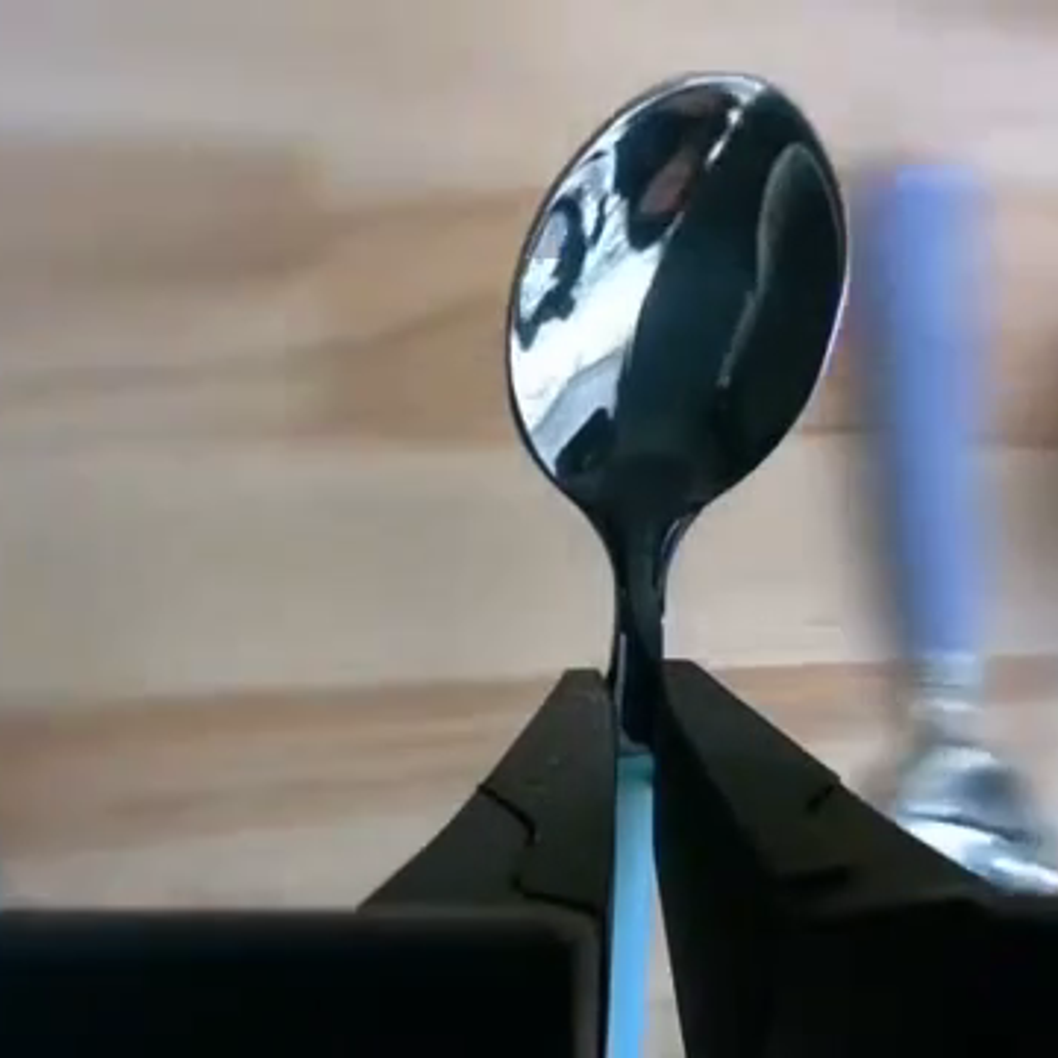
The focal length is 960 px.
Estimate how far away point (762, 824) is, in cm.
6.7
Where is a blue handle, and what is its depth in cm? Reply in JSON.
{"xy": [921, 263], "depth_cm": 13.9}
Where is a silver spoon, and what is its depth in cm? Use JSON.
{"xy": [680, 283], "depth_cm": 9.5}
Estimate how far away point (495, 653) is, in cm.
16.6
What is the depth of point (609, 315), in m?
0.096
